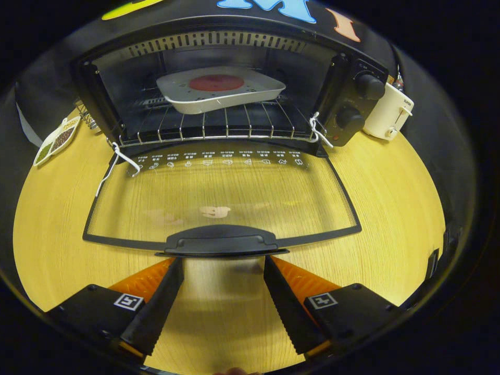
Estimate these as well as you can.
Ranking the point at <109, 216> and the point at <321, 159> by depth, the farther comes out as the point at <321, 159>.
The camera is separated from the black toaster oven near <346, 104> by 15 cm.
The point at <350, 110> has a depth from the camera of 16 cm.
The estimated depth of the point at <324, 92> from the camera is 15 cm.
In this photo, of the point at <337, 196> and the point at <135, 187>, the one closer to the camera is the point at <135, 187>.
